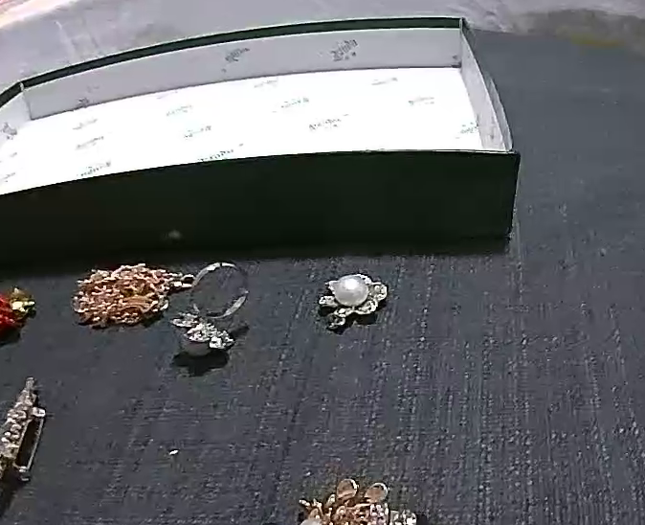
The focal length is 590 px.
The camera's distance to the surface at [596, 385] comes out to 14.9 cm.
The surface at [26, 82] is at a depth of 40.6 cm.
The distance from the surface at [360, 429] to the surface at [596, 385] is 6.8 cm.
Looking through the camera, the surface at [305, 373] is about 16.6 cm away.
Straight-line distance, the surface at [76, 341] to the surface at [26, 82]: 31.1 cm.
The Euclidean distance from the surface at [305, 373] to the surface at [496, 80] measures 27.7 cm.
